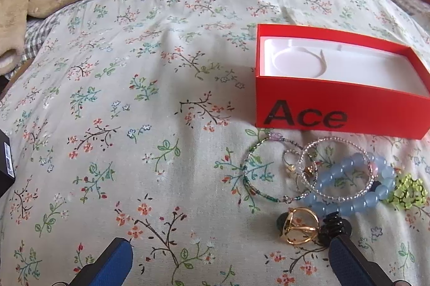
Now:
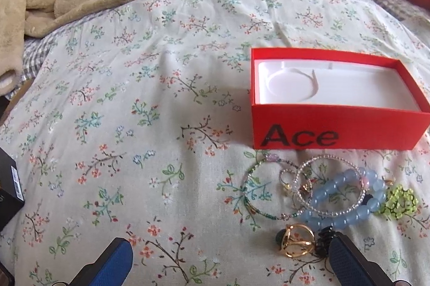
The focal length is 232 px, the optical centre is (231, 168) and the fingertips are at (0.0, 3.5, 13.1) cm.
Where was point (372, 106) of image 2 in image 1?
[382, 89]
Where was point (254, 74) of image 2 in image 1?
[259, 50]
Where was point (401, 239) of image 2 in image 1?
[409, 231]
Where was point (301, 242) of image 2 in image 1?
[304, 227]
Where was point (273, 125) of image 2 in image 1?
[278, 101]
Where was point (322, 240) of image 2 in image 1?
[327, 227]
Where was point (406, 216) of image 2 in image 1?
[415, 208]
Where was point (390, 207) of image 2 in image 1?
[399, 196]
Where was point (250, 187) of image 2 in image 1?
[250, 166]
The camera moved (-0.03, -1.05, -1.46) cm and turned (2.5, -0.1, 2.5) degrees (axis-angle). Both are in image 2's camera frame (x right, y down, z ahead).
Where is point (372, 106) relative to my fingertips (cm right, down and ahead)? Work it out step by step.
Match in image 1: (382, 89)
Lens distortion: too large to triangulate
Depth by eye ≈ 18.7 cm
Right of the camera ≈ 13.5 cm
Down from the camera ≈ -6.0 cm
Offset = (right, down, depth) - fingertips = (13.5, -6.0, 18.7) - (0.0, 3.5, 13.1) = (13.5, -9.5, 5.6) cm
Between the fingers? no
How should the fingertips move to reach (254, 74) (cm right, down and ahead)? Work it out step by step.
Match in image 1: (259, 50)
Lens distortion: too large to triangulate
Depth by eye ≈ 20.4 cm
Right of the camera ≈ 2.1 cm
Down from the camera ≈ -8.8 cm
Offset = (right, down, depth) - fingertips = (2.1, -8.8, 20.4) - (0.0, 3.5, 13.1) = (2.1, -12.3, 7.3) cm
Between the fingers? no
